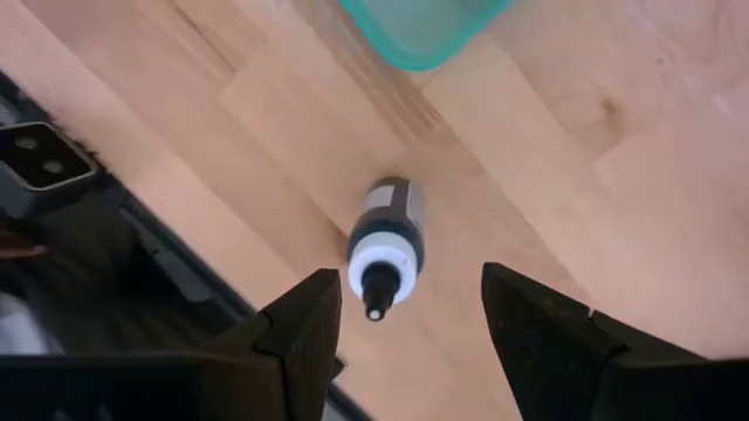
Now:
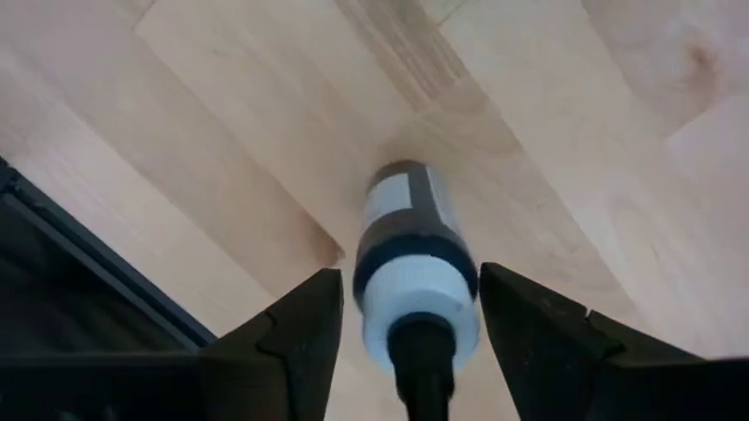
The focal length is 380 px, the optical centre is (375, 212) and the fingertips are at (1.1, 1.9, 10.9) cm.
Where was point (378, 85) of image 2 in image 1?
[378, 128]
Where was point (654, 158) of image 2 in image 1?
[585, 178]
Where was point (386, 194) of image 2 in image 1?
[377, 197]
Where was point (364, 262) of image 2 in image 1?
[353, 240]
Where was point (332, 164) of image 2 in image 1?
[344, 179]
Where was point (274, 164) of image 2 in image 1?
[304, 180]
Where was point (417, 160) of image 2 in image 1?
[404, 178]
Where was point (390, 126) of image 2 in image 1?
[386, 155]
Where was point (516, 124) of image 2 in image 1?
[480, 154]
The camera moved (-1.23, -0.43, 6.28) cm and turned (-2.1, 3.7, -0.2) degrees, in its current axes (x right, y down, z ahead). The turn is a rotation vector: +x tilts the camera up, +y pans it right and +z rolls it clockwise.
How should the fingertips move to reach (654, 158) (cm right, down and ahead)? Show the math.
Same point in image 1: (585, 178)
Lens distortion: small
Without the rotation = (585, 178) rotated by (2.1, -3.7, 0.2) degrees = (555, 166)
Parallax in x = 555 - 654 = -99 px
Pixels from centre = 555 - 375 = 180 px
Depth = (focal length · move right - pixels from centre · move ahead) / parallax = (380 · (-1.23) - 180 · 6.28) / (-99) = (-467.4 - 1130.4) / (-99) = -1597.8 / (-99) = 16.1 cm
Right of the camera = (x - centre x) · depth / focal length = (654 - 375) · 16.1 / 380 = 11.8 cm
Down from the camera = (y - centre y) · depth / focal length = (158 - 212) · 16.1 / 380 = -2.3 cm
Offset = (right, down, depth) - fingertips = (11.8, -2.3, 16.1) - (1.1, 1.9, 10.9) = (10.7, -4.2, 5.2) cm
Between the fingers? no
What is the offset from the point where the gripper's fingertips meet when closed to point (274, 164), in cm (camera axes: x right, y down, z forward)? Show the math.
Same point in image 1: (304, 180)
Lens distortion: small
Without the rotation = (304, 180) rotated by (2.1, -3.7, 0.2) degrees = (278, 165)
Parallax in x = 278 - 274 = 4 px, too small to triangulate
Depth by eye ≈ 16.6 cm
Right of the camera = (x - centre x) · depth / focal length = (274 - 375) · 16.6 / 380 = -4.4 cm
Down from the camera = (y - centre y) · depth / focal length = (164 - 212) · 16.6 / 380 = -2.1 cm
Offset = (right, down, depth) - fingertips = (-4.4, -2.1, 16.6) - (1.1, 1.9, 10.9) = (-5.5, -4.0, 5.7) cm
Between the fingers? no
